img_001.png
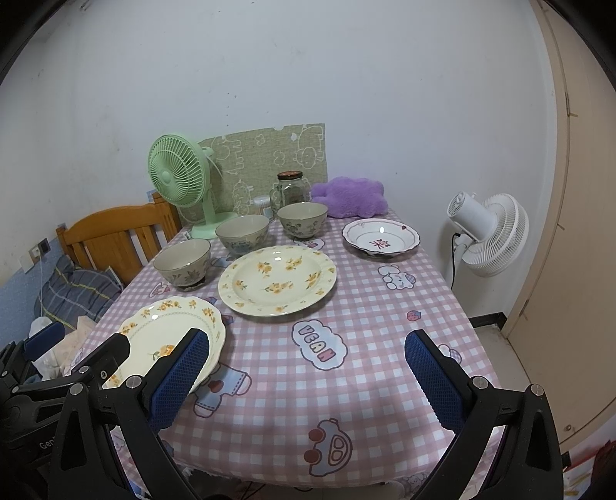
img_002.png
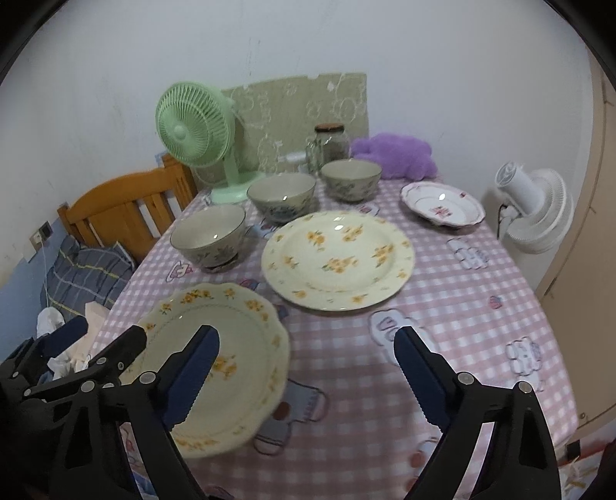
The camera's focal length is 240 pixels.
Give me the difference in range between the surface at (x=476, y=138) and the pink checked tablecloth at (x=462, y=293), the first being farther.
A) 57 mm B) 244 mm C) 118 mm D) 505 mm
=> B) 244 mm
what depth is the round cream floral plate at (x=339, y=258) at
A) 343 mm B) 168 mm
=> A) 343 mm
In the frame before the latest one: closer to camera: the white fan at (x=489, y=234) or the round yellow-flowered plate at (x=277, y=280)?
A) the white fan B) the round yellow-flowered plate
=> B) the round yellow-flowered plate
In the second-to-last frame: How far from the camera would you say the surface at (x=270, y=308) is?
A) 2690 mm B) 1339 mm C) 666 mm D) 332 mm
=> D) 332 mm
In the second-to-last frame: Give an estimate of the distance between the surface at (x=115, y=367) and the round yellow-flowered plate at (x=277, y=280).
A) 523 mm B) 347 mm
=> B) 347 mm
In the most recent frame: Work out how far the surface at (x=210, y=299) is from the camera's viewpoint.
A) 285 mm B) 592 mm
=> A) 285 mm
